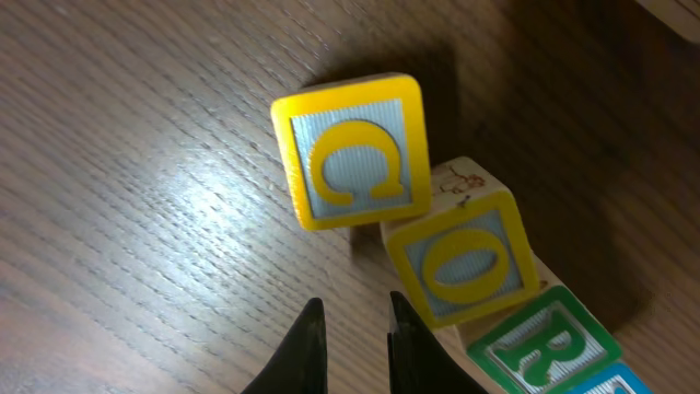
Operator: When the yellow-faced cube near 348,124 is pulled away from the block near 550,346, which side of the yellow-faced cube near 348,124 goes first, left or right?
Robot: left
Operator: Counting the block near 550,346 and the yellow-faced cube near 348,124, how many lie further right in the image than the yellow-faced cube near 348,124: none or one?
Robot: one
